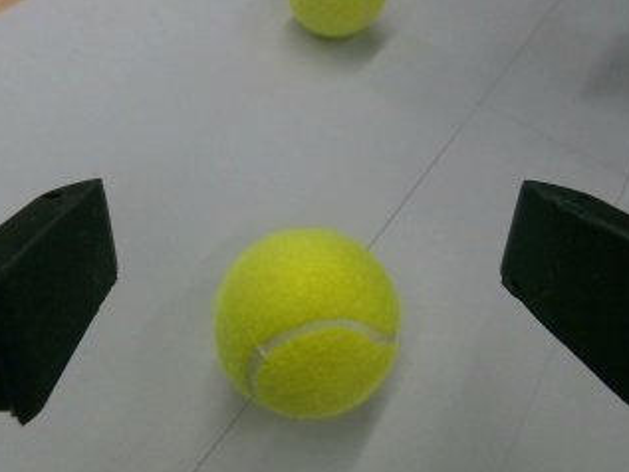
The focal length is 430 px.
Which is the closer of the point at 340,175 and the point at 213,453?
the point at 213,453

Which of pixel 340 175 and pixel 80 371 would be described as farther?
pixel 340 175

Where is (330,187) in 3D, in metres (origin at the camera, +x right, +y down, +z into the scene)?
(0.008, -0.026, 0.231)

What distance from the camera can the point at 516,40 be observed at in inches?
12.46

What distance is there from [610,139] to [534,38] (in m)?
0.099

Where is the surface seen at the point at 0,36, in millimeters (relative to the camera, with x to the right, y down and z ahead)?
(-208, -133, 269)

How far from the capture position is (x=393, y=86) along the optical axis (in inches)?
10.94

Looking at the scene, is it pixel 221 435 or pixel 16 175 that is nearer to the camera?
pixel 221 435

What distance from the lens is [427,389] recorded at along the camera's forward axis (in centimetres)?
18.2

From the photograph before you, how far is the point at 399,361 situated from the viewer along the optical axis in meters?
0.187

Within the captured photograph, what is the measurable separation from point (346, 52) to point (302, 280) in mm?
212

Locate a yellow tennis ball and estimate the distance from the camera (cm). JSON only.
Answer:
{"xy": [308, 320], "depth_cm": 12.7}

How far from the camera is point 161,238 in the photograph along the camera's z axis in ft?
0.667

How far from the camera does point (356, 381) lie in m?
0.133

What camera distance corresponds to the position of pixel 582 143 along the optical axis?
0.268m

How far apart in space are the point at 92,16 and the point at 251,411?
0.928 feet

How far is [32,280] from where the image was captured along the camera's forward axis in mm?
64

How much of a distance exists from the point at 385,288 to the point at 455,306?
7.2 centimetres
